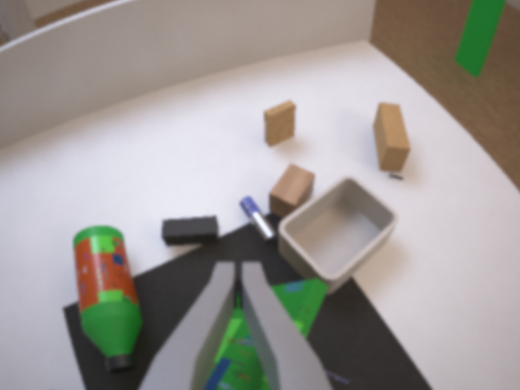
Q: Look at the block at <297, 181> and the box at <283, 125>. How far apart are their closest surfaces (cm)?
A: 7
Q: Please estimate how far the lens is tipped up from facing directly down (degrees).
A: 36
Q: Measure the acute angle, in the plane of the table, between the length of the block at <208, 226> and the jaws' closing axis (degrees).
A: 3
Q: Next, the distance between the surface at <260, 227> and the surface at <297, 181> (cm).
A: 7
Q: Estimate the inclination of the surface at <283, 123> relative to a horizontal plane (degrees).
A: 90
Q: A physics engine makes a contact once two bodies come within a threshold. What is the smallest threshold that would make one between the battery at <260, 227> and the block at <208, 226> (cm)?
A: 4
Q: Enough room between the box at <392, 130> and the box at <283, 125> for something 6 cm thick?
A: yes
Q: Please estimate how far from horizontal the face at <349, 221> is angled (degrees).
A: 0
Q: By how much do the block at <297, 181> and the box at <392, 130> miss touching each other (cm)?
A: 11
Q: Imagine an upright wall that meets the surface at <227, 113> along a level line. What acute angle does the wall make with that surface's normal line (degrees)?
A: 0
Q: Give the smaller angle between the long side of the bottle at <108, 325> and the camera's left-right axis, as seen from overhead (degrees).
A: 68
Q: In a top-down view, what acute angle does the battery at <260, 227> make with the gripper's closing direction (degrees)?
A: 62
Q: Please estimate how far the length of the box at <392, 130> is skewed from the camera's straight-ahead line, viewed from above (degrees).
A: 10
